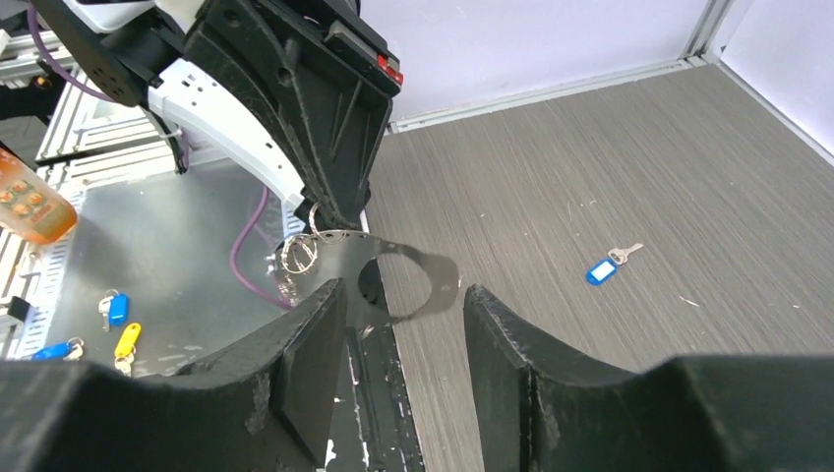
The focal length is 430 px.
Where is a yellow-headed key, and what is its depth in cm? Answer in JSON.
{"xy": [126, 346], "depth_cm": 54.9}
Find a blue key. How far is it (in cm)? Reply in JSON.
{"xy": [117, 315], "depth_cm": 57.7}
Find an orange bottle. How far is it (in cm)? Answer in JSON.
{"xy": [38, 216], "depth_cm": 62.1}
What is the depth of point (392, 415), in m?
0.49
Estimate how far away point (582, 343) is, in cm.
51.6
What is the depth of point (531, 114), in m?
0.75
